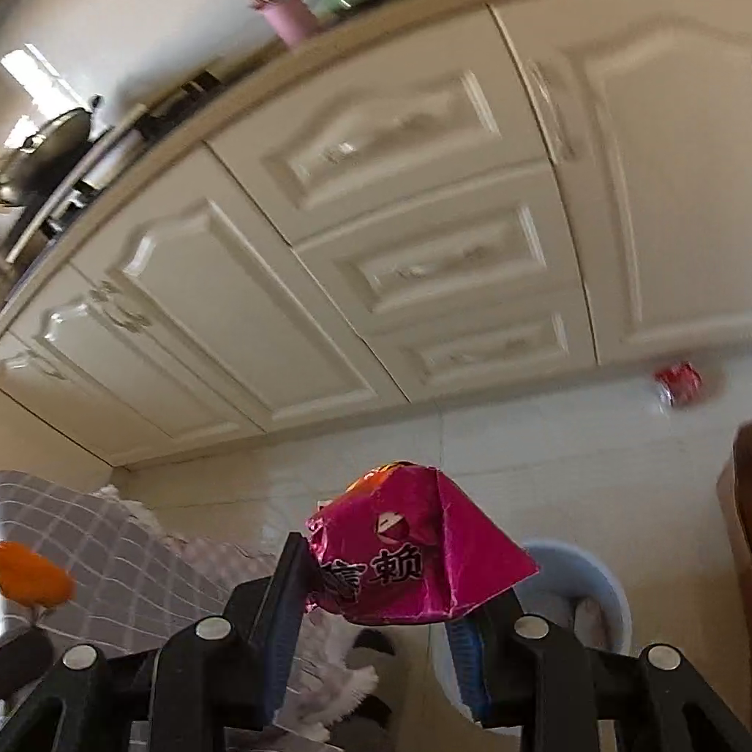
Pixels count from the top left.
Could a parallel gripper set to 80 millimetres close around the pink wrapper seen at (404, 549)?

yep

